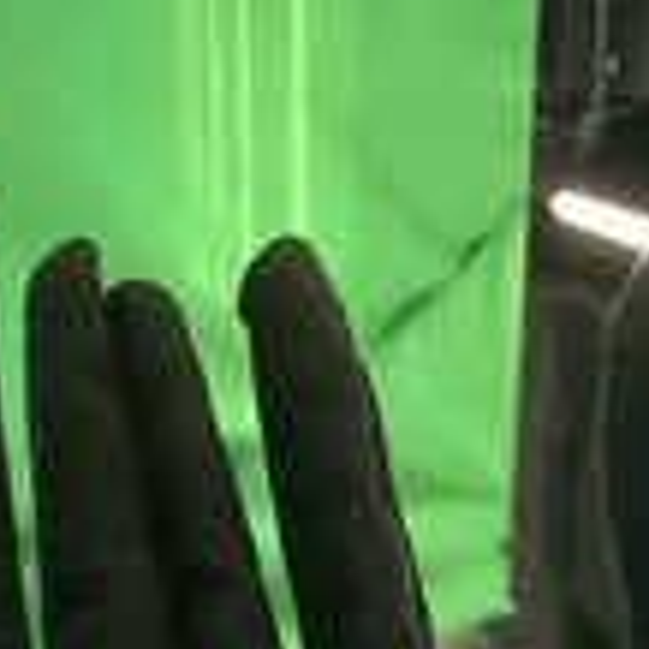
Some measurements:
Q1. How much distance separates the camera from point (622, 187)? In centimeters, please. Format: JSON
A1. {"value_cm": 273.9}

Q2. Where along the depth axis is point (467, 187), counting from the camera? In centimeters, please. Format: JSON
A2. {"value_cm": 142.2}

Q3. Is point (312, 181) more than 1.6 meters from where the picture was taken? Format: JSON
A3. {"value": false}

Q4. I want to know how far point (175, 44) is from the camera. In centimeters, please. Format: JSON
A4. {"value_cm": 118.5}

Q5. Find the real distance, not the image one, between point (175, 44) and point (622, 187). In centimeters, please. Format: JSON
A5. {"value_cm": 206.2}

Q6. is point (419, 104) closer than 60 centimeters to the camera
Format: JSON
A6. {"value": false}

